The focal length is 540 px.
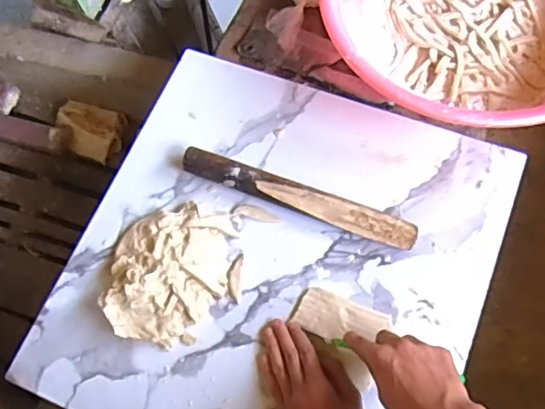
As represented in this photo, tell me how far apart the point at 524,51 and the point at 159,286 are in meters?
0.590

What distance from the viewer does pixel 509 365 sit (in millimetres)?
1361

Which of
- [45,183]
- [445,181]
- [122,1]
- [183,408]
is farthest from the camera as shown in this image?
[45,183]

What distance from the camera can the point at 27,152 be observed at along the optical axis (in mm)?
1219

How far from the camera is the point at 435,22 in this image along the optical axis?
77.2cm

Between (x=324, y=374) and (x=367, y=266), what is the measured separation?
0.144m

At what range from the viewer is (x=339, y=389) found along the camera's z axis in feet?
1.895

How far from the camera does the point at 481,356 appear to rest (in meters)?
1.388

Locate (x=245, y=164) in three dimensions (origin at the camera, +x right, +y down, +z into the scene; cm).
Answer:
(-3.5, -5.1, 69.9)

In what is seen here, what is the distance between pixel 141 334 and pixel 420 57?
1.710 feet

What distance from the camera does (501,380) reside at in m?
1.358

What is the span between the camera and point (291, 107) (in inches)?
29.50

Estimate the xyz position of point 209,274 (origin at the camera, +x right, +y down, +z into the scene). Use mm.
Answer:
(-75, 84, 662)

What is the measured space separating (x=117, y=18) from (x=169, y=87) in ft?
1.333

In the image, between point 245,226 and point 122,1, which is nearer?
point 245,226

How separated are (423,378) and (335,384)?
4.39 inches

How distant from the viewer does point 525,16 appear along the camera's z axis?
763mm

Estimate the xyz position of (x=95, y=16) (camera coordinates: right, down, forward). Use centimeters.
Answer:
(-33.6, -35.9, 105.0)

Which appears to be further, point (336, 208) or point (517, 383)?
point (517, 383)

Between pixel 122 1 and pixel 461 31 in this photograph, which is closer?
pixel 461 31

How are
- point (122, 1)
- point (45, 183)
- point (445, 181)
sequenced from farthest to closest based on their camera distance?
point (45, 183) > point (122, 1) > point (445, 181)

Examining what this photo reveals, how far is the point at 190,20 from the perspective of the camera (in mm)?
1285

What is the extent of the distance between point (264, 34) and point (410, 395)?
1.776ft
